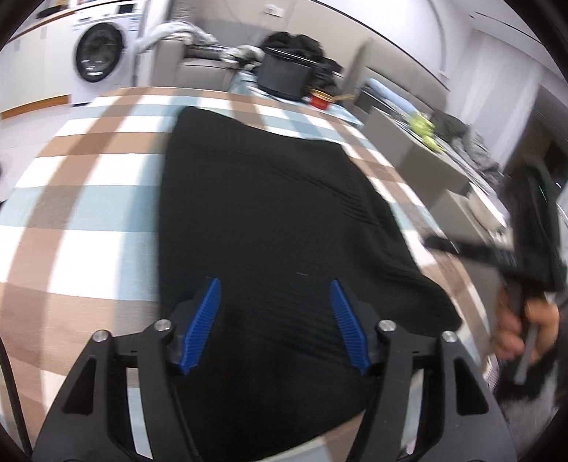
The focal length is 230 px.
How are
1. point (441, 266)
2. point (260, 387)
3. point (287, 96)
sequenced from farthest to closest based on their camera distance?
point (287, 96), point (441, 266), point (260, 387)

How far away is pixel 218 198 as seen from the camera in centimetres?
23.1

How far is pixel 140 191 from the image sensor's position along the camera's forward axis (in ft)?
0.69

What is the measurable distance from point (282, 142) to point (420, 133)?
0.94m

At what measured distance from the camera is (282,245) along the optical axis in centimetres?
21.8

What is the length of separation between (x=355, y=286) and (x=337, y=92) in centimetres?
170.4

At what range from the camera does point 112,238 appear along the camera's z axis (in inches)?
6.48

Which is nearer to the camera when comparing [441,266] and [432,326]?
[432,326]

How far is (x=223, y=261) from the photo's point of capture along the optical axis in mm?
186

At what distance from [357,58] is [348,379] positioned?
3.66m

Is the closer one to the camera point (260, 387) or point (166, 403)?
point (166, 403)

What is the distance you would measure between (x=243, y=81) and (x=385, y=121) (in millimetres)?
849

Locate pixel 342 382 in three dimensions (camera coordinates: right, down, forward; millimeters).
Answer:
(46, 118, 143)

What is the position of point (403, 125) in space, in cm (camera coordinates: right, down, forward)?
(58.2, -49.9, 90.0)

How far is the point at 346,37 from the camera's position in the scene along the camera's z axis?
7.093 ft

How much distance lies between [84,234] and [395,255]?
346 mm

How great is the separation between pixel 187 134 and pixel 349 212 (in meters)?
0.25

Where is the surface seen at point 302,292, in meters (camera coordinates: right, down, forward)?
(0.016, 0.053, 0.191)

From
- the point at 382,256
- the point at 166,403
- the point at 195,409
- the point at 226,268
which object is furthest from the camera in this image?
the point at 382,256

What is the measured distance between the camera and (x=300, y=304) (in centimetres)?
18.1

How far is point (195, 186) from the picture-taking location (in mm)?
232

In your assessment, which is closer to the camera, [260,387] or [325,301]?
[260,387]

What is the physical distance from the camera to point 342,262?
0.23m
